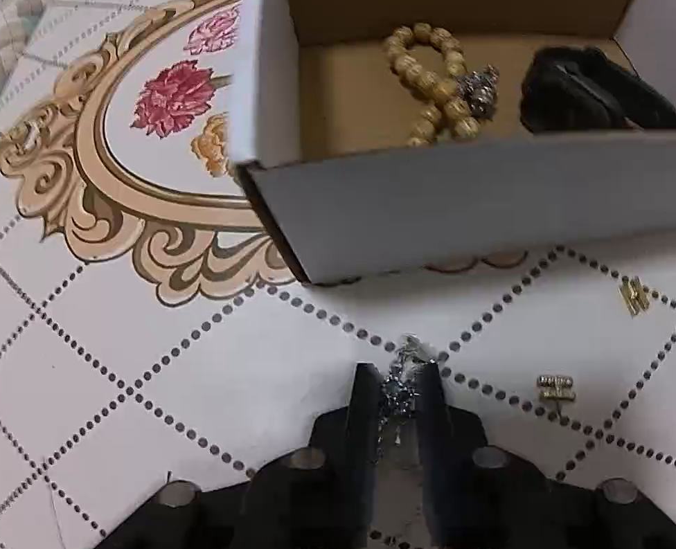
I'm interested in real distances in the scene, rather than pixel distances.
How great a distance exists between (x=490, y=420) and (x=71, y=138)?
22.8 cm

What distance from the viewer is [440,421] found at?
0.089 metres

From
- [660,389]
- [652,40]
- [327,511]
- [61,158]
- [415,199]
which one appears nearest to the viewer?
[327,511]

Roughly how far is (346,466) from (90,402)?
0.113 metres

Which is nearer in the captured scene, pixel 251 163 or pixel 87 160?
pixel 251 163

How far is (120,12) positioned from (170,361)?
23.5 cm

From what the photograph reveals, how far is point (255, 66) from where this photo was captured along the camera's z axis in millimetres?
85

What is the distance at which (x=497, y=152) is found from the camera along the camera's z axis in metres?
0.077

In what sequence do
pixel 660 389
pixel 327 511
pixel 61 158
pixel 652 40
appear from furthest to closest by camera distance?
pixel 61 158 → pixel 652 40 → pixel 660 389 → pixel 327 511

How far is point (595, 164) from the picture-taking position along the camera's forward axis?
0.272 ft

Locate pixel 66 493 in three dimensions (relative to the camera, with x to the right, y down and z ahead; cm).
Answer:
(-11.0, 8.5, 12.6)

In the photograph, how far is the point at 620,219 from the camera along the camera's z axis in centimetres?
11.8

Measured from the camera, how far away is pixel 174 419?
0.133 metres

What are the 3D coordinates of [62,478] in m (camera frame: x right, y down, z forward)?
(-0.112, 0.080, 0.128)

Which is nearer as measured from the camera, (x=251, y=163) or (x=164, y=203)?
(x=251, y=163)

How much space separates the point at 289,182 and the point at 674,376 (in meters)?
0.147

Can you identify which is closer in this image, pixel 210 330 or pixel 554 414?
pixel 554 414

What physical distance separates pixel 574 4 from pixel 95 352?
261mm

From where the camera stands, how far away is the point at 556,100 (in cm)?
13.2

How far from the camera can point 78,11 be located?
9.06 inches

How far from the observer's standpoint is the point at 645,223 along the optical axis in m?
0.124

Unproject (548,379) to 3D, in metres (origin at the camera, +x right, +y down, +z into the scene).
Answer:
(0.067, 0.035, 0.123)

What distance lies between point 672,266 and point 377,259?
0.389ft
